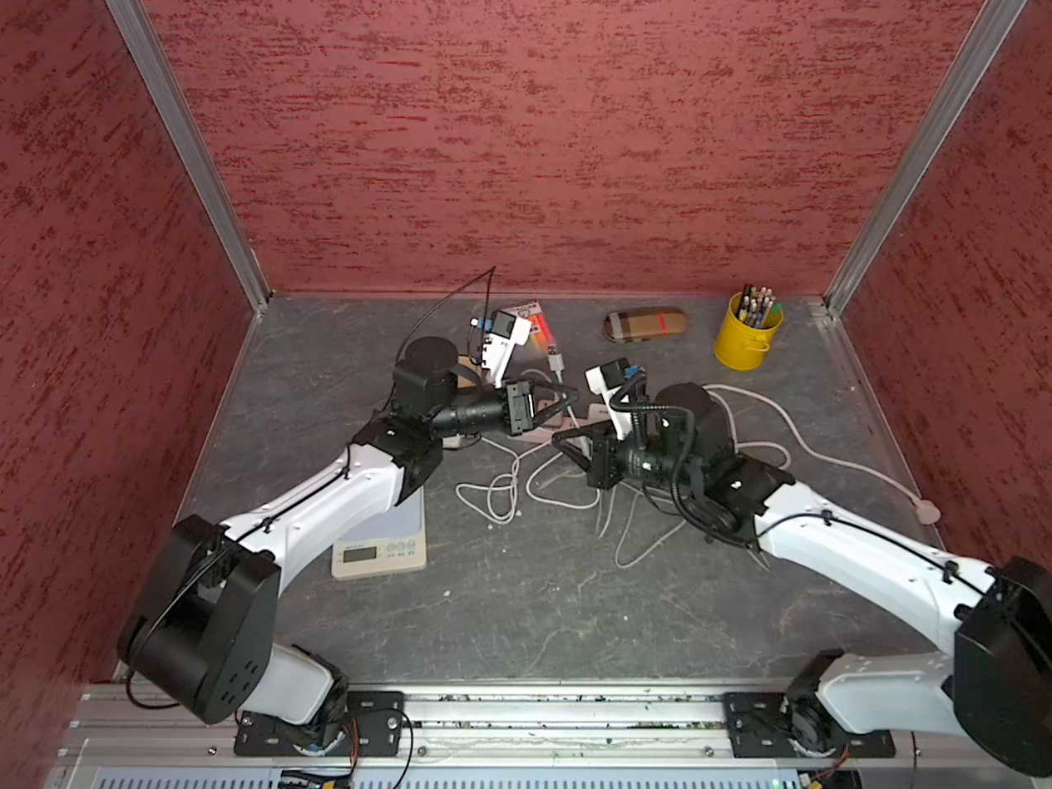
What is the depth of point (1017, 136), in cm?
82.4
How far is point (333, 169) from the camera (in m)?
1.038
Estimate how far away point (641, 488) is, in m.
0.722
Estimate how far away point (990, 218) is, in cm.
87.3
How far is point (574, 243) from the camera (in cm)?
115.9
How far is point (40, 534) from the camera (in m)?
0.700
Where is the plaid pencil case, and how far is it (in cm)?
(634, 324), 114.8 cm
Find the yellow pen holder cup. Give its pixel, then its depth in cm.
(753, 314), 99.9 cm
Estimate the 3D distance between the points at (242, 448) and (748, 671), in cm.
84.7
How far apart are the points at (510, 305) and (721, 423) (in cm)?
65.3
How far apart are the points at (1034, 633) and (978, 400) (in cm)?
56.3
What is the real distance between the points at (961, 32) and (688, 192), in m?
0.431
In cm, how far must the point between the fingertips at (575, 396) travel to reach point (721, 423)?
19.6
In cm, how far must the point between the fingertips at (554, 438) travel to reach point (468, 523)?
24.4
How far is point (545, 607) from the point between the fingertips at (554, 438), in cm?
26.0
